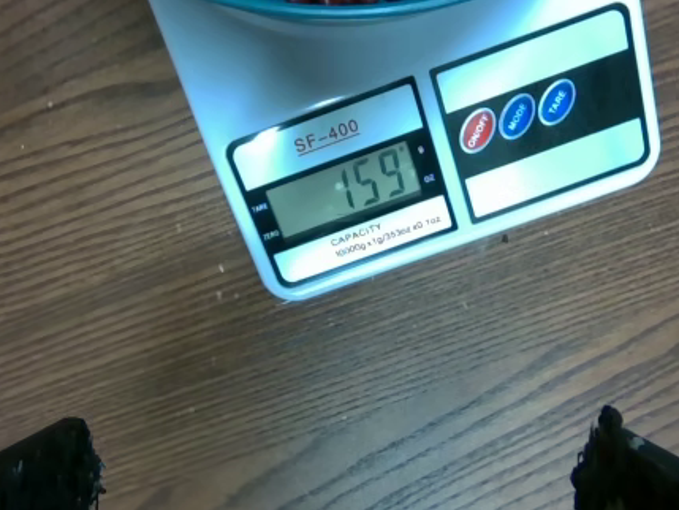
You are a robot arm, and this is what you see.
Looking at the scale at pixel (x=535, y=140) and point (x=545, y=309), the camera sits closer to the scale at pixel (x=535, y=140).
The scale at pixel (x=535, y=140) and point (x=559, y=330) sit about 8.0 cm from each other.
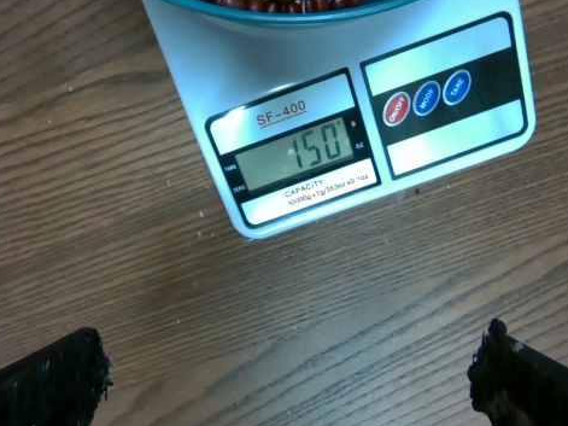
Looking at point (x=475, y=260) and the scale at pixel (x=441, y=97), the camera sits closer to the scale at pixel (x=441, y=97).
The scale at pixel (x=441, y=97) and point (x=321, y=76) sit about 5.6 cm from each other.
